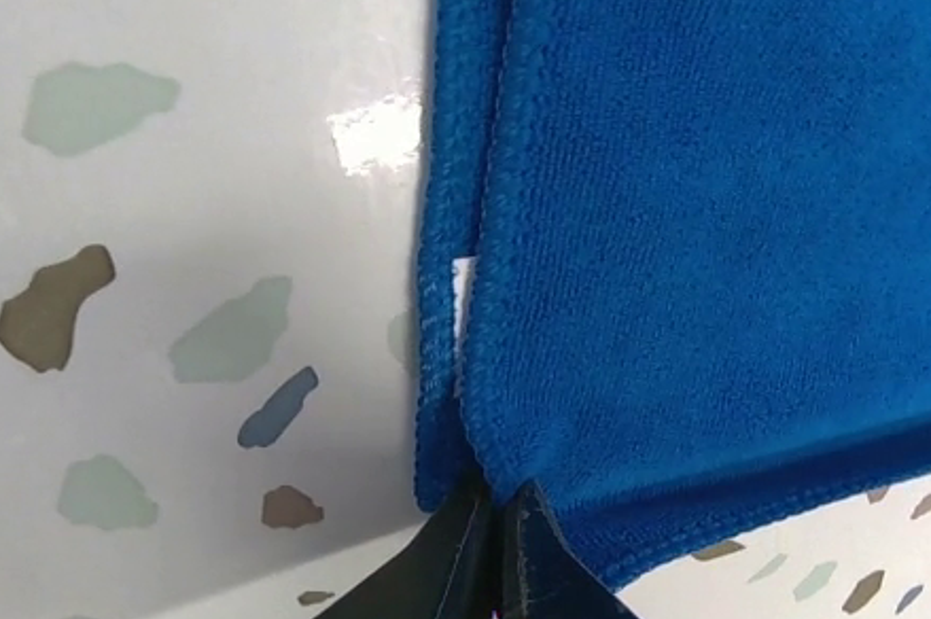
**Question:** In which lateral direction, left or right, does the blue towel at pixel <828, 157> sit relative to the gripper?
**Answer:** right

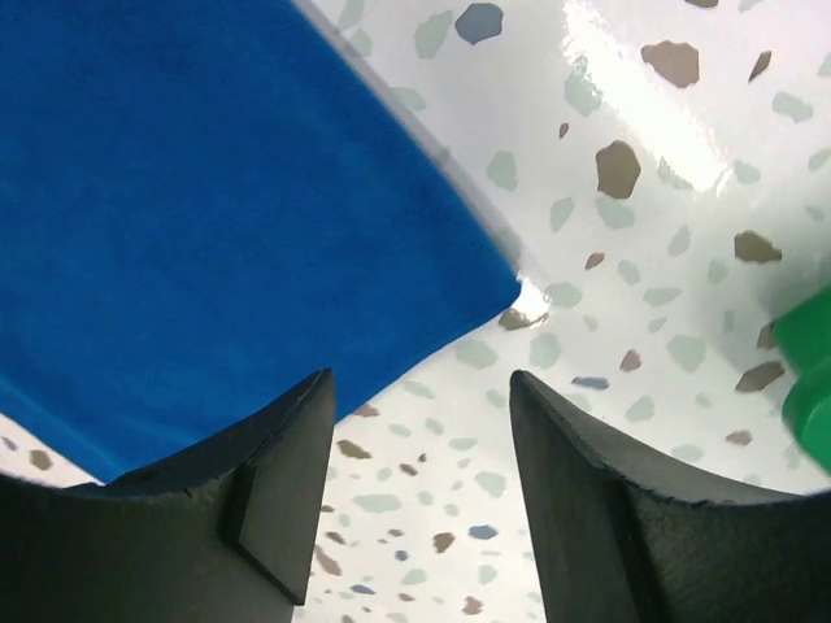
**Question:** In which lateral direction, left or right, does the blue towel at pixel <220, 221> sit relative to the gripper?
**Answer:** left

